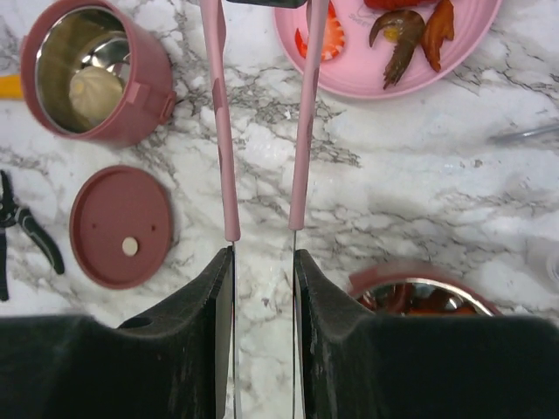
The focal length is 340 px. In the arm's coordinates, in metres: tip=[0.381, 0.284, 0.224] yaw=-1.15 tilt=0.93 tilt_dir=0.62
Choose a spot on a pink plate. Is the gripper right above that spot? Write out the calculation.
Pink plate: pixel (352, 74)
Where the gripper would land: (331, 237)
Offset right in the image ≈ 0.027 m
Offset up in the image ≈ 0.158 m
Image right, in the arm's axes = (cos(yaw), sin(yaw)) = (cos(-1.15), sin(-1.15)) = (0.408, -0.913)
Image up, in the arm's axes = (-sin(yaw), cos(yaw)) = (0.913, 0.408)
Move = offset right * image right + offset up * image up = 0.027 * (0.408, -0.913) + 0.158 * (0.913, 0.408) = (0.155, 0.040) m
Goal = tip + move = (0.381, 0.284) + (0.155, 0.040) = (0.536, 0.324) m
Length of the move = sqrt(0.155^2 + 0.040^2) = 0.160 m
Lined up (within 0.02 m)? 0.160 >= 0.02, so no
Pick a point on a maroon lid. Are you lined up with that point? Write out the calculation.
Maroon lid: pixel (120, 222)
Where the gripper would land: (331, 237)
Offset right in the image ≈ -0.247 m
Offset up in the image ≈ 0.020 m
Image right, in the arm's axes = (cos(yaw), sin(yaw)) = (cos(-1.15), sin(-1.15)) = (0.408, -0.913)
Image up, in the arm's axes = (-sin(yaw), cos(yaw)) = (0.913, 0.408)
Move = offset right * image right + offset up * image up = -0.247 * (0.408, -0.913) + 0.020 * (0.913, 0.408) = (-0.083, 0.234) m
Goal = tip + move = (0.381, 0.284) + (-0.083, 0.234) = (0.298, 0.518) m
Length of the move = sqrt((-0.083)^2 + 0.234^2) = 0.248 m
Lined up (within 0.02 m)? 0.248 >= 0.02, so no
